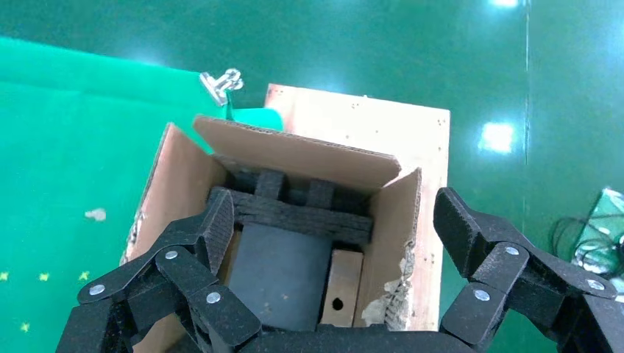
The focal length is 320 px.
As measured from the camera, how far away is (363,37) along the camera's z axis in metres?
0.528

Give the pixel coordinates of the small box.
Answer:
(339,287)

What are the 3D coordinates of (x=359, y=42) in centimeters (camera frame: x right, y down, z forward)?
(7.5, -22.7, 52.7)

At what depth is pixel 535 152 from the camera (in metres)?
0.507

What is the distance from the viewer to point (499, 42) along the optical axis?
531 mm

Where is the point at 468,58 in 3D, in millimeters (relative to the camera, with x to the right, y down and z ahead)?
(254, -201, 526)

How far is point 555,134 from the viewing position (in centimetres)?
51.3

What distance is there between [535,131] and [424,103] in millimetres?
184

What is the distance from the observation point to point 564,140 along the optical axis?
512 mm

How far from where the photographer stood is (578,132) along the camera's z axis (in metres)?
0.514

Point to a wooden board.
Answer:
[368,128]

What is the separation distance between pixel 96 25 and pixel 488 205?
0.694 meters

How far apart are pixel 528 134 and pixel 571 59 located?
153mm

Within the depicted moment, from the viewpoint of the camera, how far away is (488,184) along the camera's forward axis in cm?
49.8

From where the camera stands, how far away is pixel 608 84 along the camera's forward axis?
52.6cm

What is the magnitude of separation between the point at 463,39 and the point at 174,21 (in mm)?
482

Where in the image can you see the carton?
(294, 150)
